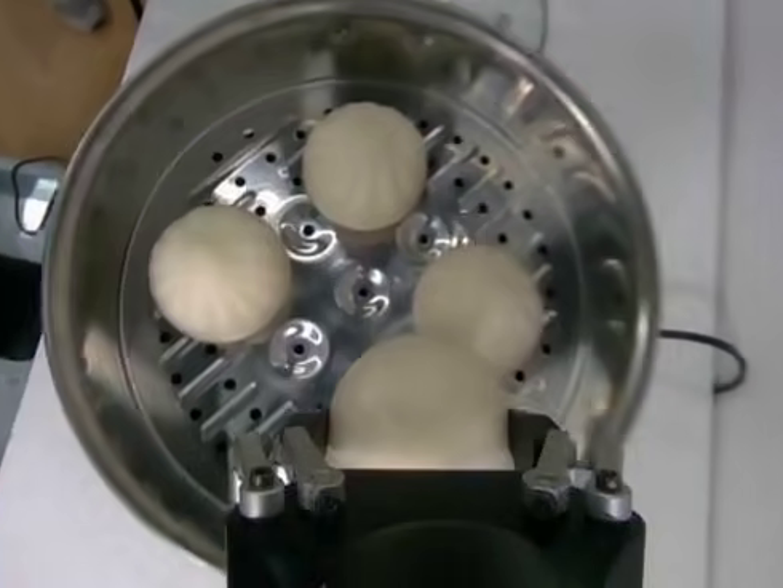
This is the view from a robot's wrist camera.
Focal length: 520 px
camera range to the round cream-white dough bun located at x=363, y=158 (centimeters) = 29
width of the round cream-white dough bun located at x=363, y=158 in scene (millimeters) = 72
